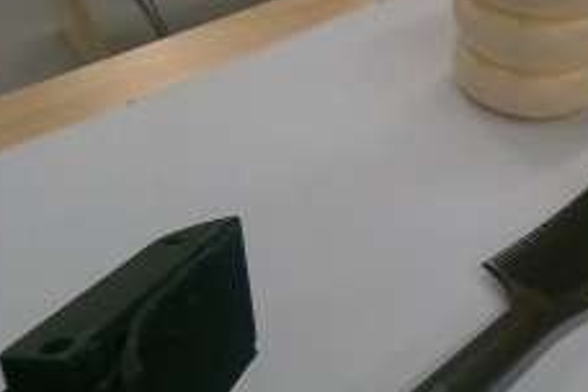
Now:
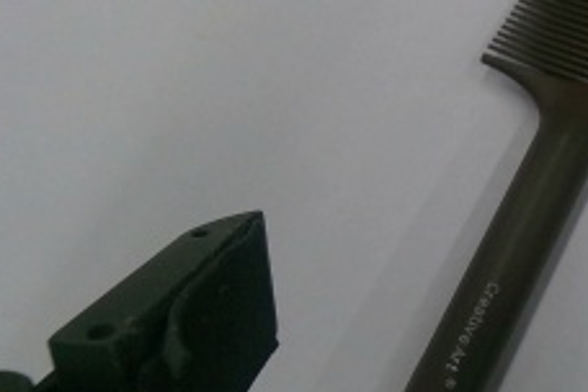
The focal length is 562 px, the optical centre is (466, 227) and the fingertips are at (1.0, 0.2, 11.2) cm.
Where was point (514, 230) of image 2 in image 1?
[467, 361]
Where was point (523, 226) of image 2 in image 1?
[474, 360]
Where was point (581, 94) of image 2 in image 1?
[539, 297]
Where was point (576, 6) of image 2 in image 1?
[550, 251]
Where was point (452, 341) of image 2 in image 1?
out of view
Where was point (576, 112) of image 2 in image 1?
[533, 306]
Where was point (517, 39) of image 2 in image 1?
[507, 259]
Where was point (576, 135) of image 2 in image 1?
[529, 319]
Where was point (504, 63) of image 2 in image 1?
[495, 270]
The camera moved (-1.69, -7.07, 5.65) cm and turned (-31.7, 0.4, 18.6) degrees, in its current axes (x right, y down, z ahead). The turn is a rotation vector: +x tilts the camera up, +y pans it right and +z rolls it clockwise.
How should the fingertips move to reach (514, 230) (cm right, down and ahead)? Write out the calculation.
In image 1: (467, 361)
Lens distortion: small
Corrected for the turn = (467, 361) rotated by (31.7, -0.4, -18.6) degrees = (455, 40)
Shift in y = 40 - 230 = -190 px
Pixels from centre = 40 - 227 = -187 px
Depth = (focal length × move down - pixels from centre × move ahead) / shift = (562 × (-7.07) - (-187) × 5.65) / (-190) = (-3973.34 - (-1056.55)) / (-190) = -2916.79 / (-190) = 15.4 cm
Right of the camera = (x - centre x) × depth / focal length = (514 - 466) × 15.4 / 562 = 1.3 cm
Down from the camera = (y - centre y) × depth / focal length = (230 - 227) × 15.4 / 562 = 0.1 cm
From the fingertips = (right, down, depth) - fingertips = (1.3, 0.1, 15.4) - (1.0, 0.2, 11.2) = (0.3, -0.1, 4.2) cm
If I closed now, would that point be between the fingertips? no
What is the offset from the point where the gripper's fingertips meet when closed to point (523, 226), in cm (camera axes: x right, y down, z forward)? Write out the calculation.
In image 1: (474, 360)
Lens distortion: small
Corrected for the turn = (474, 360) rotated by (31.7, -0.4, -18.6) degrees = (461, 37)
Shift in y = 37 - 226 = -189 px
Pixels from centre = 37 - 227 = -190 px
Depth = (focal length × move down - pixels from centre × move ahead) / shift = (562 × (-7.07) - (-190) × 5.65) / (-189) = (-3973.34 - (-1073.5)) / (-189) = -2899.84 / (-189) = 15.3 cm
Right of the camera = (x - centre x) × depth / focal length = (523 - 466) × 15.3 / 562 = 1.6 cm
Down from the camera = (y - centre y) × depth / focal length = (226 - 227) × 15.3 / 562 = 0.0 cm
From the fingertips = (right, down, depth) - fingertips = (1.6, 0.0, 15.3) - (1.0, 0.2, 11.2) = (0.6, -0.2, 4.1) cm
If I closed now, would that point be between the fingertips? no
